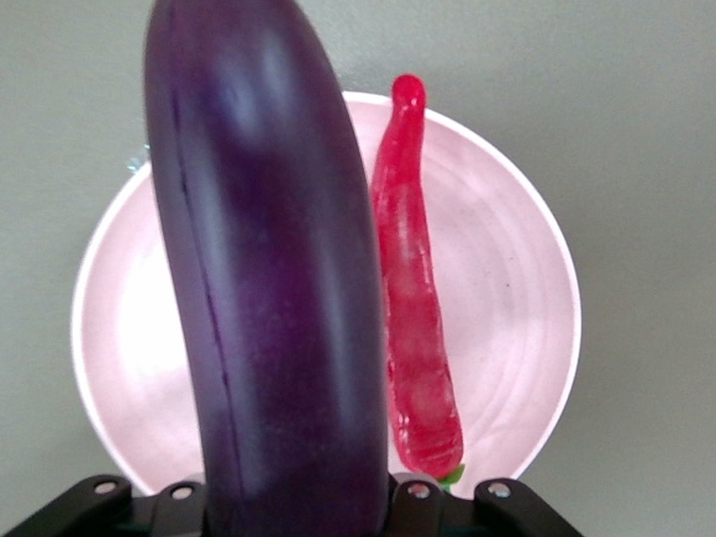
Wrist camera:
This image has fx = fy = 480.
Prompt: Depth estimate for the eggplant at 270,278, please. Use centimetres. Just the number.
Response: 7.2

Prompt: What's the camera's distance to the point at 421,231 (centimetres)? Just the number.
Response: 17.6

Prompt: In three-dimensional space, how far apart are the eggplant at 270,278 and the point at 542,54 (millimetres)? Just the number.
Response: 170

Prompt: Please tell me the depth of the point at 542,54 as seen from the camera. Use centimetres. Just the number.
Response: 19.1

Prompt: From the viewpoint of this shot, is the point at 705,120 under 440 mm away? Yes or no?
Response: Yes

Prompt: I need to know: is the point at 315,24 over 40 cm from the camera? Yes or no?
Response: No

